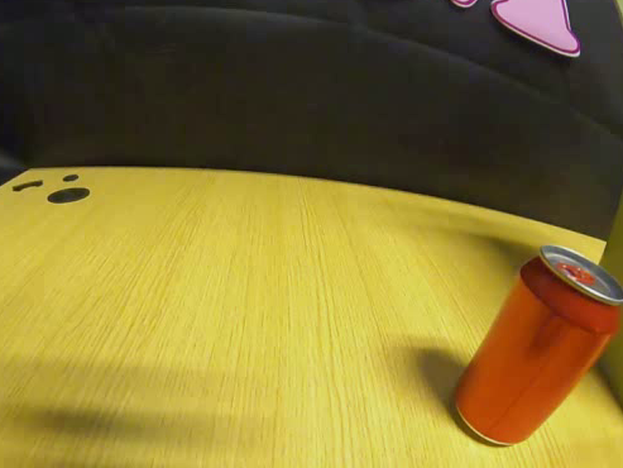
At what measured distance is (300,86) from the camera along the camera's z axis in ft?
1.568

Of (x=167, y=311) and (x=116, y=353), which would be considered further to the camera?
(x=167, y=311)

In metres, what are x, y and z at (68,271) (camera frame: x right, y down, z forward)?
(-0.195, 0.028, 0.285)

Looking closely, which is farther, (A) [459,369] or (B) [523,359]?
(A) [459,369]

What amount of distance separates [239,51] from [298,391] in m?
0.422

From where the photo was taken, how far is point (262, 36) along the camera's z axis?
16.89 inches

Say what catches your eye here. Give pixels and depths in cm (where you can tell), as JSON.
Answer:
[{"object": "pale wood-grain desktop", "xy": [161, 304], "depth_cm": 26.7}, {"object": "smooth red cylindrical pop can", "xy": [537, 349]}]

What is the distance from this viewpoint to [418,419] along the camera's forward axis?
21.3 centimetres

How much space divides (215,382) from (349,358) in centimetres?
9.1

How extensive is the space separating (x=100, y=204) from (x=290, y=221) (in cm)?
21.8

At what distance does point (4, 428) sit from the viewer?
13.6cm

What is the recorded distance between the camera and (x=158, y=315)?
25.4 centimetres

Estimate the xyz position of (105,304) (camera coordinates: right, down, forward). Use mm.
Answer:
(-144, 53, 254)

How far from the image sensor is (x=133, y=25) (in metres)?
0.395

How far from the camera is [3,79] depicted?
0.392 m

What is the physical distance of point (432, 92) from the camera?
1.602 ft

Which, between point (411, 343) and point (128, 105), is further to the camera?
point (128, 105)

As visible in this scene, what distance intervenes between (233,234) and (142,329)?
17.3 centimetres
